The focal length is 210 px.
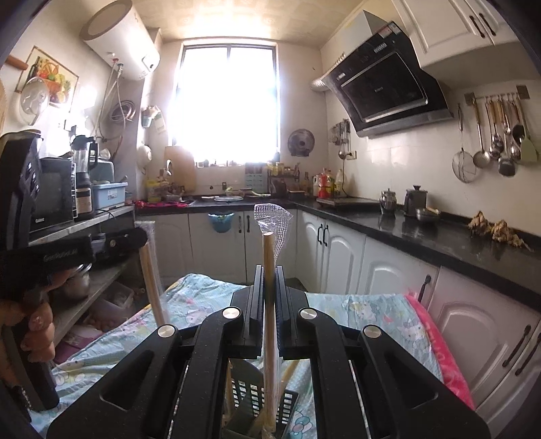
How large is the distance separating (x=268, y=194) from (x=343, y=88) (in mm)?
1177

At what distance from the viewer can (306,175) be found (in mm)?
2033

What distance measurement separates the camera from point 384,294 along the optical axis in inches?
21.37

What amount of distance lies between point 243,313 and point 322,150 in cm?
222.3

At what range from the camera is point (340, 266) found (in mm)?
1029

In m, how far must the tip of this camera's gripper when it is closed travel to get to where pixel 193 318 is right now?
0.45

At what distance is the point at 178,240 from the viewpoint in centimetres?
143.5

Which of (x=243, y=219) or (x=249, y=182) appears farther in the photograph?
(x=249, y=182)

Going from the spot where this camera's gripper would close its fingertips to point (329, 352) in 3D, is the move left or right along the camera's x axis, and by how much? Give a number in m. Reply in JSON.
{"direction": "right", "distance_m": 0.019}

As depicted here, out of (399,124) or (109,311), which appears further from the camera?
(399,124)

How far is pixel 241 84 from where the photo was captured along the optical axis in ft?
6.26

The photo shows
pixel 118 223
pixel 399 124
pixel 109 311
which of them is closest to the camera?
pixel 109 311

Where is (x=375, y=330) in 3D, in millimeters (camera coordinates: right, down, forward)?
(42, 42, 65)

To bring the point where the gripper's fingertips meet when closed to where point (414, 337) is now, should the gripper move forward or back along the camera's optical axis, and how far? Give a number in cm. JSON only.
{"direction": "forward", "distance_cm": 20.3}

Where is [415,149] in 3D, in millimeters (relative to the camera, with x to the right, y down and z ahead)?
(908, -448, 992)

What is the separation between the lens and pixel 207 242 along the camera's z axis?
4.861 feet

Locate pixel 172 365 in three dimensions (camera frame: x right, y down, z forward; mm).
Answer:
(-33, 49, 53)

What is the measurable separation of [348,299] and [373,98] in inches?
49.74

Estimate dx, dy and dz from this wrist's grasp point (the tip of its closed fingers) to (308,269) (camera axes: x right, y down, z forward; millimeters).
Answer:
(289, 311, 1325)

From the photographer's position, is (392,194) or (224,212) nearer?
(392,194)

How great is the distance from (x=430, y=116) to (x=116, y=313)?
2.02 m

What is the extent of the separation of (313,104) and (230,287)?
2.14m

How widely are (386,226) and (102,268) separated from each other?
5.126ft

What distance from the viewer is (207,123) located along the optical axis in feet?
6.24

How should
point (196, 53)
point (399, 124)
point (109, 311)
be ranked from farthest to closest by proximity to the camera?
1. point (196, 53)
2. point (399, 124)
3. point (109, 311)

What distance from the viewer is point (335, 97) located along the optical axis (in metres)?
1.82

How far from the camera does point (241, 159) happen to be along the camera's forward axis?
2015 millimetres
